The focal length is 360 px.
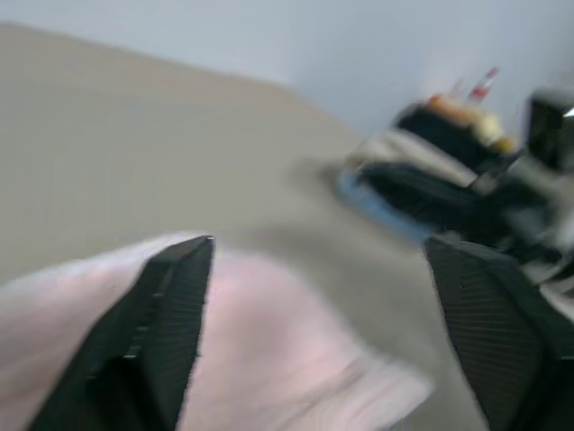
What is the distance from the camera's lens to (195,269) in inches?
3.52

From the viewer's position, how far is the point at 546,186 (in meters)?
0.207

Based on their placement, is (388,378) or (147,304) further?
(388,378)

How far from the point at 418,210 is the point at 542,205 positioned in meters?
0.070

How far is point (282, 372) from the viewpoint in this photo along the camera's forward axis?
7.62 inches

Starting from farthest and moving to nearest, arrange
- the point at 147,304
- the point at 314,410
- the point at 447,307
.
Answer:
the point at 314,410 → the point at 447,307 → the point at 147,304

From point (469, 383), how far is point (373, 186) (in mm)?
159

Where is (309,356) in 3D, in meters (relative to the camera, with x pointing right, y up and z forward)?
(0.013, -0.084, 0.211)

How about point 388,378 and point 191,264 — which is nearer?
point 191,264

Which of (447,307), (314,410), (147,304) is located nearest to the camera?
(147,304)

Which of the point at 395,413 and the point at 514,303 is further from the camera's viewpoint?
the point at 395,413

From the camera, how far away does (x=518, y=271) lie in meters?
0.072

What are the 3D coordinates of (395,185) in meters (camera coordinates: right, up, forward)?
(0.067, 0.019, 0.219)

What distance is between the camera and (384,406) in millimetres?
209

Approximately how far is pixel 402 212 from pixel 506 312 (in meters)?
0.162

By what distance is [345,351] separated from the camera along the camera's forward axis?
0.229 metres

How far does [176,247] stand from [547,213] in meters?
0.214

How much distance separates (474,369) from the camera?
3.01 inches

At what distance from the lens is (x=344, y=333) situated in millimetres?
242

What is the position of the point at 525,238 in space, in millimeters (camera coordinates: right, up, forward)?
(137, -13, 201)

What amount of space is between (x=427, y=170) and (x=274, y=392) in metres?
0.156

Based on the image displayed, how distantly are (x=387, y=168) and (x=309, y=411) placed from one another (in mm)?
145

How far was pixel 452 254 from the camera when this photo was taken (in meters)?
0.089
